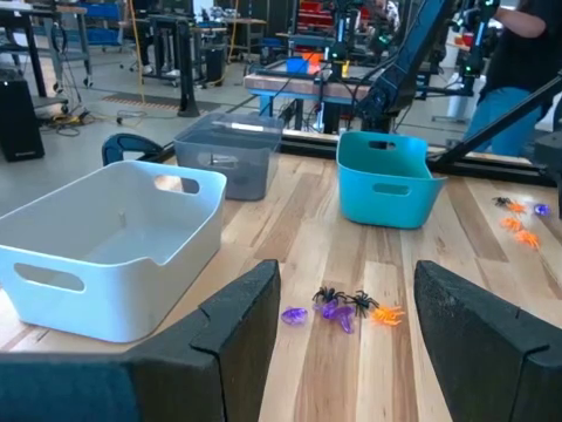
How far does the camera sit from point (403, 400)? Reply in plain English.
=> From where the picture was taken, point (403, 400) is about 27 cm away.
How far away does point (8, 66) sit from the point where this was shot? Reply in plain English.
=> Point (8, 66) sits 386 cm from the camera.
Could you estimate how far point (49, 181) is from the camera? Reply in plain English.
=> The range from the camera to point (49, 181) is 275 cm.
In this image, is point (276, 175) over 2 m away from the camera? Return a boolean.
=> False
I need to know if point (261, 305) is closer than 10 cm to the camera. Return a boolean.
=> True
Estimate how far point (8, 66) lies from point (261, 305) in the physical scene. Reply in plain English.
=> From point (261, 305) to point (8, 66) it is 478 cm.
